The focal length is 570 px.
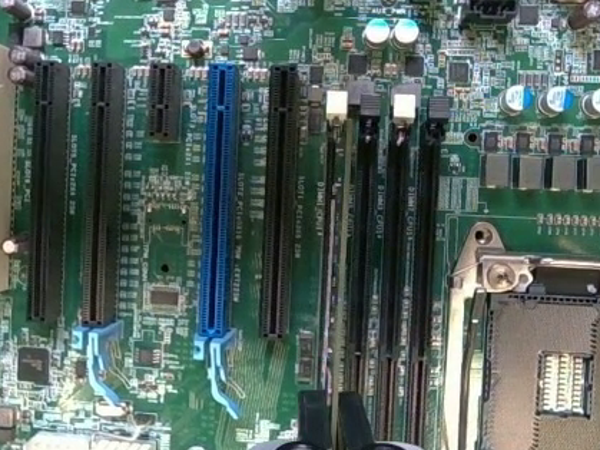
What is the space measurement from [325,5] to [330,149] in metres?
0.05

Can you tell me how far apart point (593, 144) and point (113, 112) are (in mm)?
161

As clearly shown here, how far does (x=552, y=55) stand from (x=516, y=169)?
4.0cm

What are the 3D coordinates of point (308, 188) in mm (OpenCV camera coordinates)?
(3, -13, 192)

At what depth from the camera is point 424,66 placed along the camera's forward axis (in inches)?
7.37

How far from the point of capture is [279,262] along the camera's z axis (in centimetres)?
19.0

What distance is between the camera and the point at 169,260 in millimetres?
197

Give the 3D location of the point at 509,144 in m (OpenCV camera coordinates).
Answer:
(0.069, -0.027, 0.187)

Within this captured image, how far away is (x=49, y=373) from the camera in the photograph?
0.20 metres

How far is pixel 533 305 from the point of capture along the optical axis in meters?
0.19

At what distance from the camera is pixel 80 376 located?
0.20 m

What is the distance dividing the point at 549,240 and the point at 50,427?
0.610ft

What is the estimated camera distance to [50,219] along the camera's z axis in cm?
19.4

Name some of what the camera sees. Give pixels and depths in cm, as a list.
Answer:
- bare CPU socket (573,363): 18.8 cm
- ram (330,277): 19.2 cm

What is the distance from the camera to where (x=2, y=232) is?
0.19 metres
